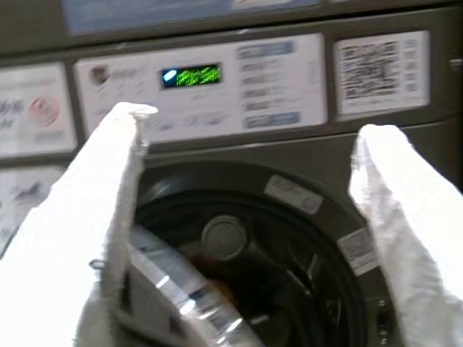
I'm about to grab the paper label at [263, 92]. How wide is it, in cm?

Roughly 10.1 cm.

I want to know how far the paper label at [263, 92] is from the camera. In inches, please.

Roughly 21.4 in.

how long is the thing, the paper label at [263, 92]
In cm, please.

Roughly 27.1 cm.

